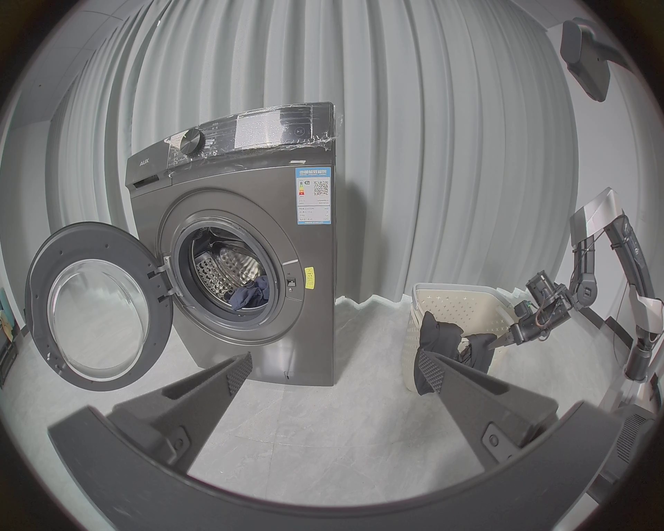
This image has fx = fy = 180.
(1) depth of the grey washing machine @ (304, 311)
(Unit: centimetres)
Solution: approximately 44 cm
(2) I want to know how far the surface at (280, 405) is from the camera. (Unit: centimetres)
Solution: approximately 53 cm
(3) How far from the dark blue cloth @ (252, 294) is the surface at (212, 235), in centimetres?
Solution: approximately 34 cm
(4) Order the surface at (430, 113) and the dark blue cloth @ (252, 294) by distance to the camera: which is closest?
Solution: the dark blue cloth @ (252, 294)
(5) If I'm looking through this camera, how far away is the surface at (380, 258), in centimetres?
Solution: approximately 105 cm
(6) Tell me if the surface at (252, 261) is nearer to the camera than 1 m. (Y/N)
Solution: Y
